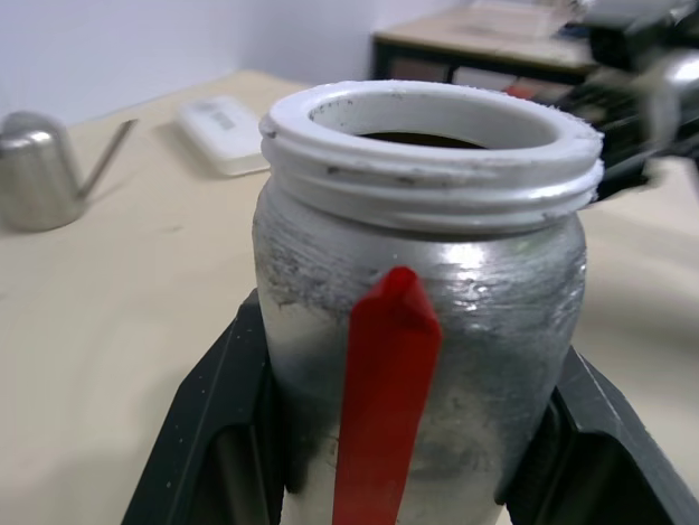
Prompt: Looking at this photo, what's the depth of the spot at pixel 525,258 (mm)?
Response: The depth is 55 mm.

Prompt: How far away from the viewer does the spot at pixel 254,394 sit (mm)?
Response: It's 61 mm away.

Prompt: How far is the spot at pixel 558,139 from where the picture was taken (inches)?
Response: Maybe 2.4 in.

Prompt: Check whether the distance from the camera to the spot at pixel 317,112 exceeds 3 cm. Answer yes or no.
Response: yes

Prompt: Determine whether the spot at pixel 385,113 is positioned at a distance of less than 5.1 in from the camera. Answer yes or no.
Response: yes

